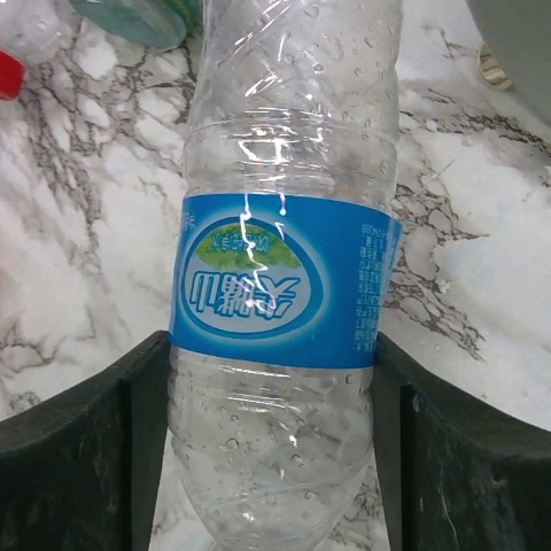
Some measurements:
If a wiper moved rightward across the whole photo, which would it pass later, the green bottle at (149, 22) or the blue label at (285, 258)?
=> The blue label
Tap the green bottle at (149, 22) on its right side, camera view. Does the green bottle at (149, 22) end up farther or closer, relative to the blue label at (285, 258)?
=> Farther
